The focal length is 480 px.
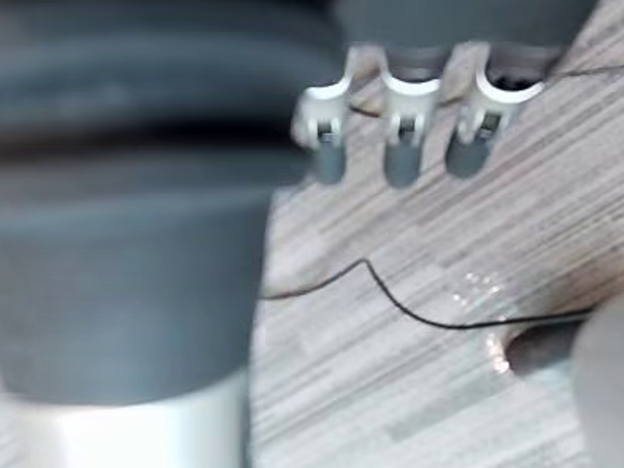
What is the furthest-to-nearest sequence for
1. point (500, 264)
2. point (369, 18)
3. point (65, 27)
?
point (500, 264) > point (369, 18) > point (65, 27)

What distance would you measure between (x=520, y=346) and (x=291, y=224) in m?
0.331

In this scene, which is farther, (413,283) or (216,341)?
(413,283)

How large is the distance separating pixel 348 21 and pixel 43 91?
40 mm

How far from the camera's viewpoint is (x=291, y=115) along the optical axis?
2.45 inches

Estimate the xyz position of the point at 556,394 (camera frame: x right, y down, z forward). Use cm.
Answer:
(28.2, 18.4, 52.3)

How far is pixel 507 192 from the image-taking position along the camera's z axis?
55.9 cm

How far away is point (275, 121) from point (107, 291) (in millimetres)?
28

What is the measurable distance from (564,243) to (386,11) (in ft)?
1.739

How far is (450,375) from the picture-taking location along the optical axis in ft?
1.849

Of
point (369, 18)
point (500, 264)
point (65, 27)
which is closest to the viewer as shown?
point (65, 27)

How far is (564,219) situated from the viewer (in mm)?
531

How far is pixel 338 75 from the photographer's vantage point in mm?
66

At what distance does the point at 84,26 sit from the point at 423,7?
5.0 cm

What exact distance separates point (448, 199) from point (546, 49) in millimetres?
509

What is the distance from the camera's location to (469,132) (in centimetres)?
15.7

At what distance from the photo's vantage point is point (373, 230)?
617mm

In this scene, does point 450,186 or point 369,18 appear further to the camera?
point 450,186

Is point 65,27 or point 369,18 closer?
point 65,27

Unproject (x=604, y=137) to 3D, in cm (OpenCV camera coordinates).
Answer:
(32.1, -10.5, 52.8)

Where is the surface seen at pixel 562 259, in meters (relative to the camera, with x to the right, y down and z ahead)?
(0.282, 0.029, 0.527)

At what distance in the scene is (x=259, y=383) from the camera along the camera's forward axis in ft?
2.149

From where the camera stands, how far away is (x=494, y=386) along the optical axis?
0.544 metres
